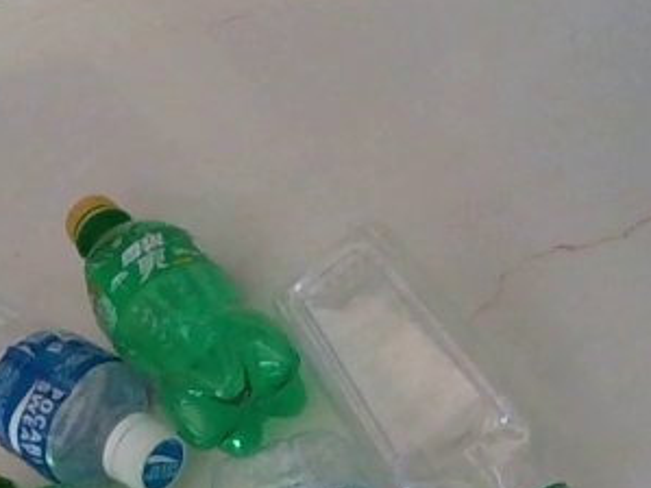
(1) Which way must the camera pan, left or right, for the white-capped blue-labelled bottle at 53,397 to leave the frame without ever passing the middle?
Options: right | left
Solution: right
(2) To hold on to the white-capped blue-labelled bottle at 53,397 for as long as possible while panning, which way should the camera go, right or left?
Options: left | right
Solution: left
